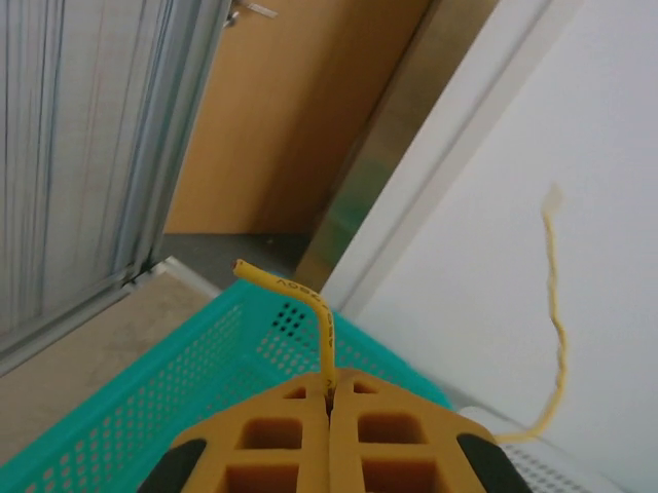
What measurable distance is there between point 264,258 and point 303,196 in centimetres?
36.0

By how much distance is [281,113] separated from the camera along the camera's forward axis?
1527mm

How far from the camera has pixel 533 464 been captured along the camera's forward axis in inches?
17.04

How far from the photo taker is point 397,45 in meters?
1.629

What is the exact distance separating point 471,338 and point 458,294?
0.215 ft

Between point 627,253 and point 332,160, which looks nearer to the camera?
point 627,253

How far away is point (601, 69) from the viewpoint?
1.191 ft

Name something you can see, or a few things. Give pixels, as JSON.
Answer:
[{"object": "yellow cable", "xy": [309, 304]}]

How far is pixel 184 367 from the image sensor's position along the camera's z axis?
36.0 cm

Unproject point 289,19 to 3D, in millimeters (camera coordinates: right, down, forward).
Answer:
(-113, -718, 1268)

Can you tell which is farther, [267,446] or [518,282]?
[518,282]

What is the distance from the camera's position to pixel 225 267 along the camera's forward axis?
163.8 centimetres

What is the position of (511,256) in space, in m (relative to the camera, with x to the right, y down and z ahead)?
(0.214, 0.014, 0.458)

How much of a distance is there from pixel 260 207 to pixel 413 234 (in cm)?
139.8

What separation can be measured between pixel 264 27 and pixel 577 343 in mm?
1212

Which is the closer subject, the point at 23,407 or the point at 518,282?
the point at 23,407

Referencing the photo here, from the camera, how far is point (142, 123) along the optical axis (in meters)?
0.425

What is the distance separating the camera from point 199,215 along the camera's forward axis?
1662 mm
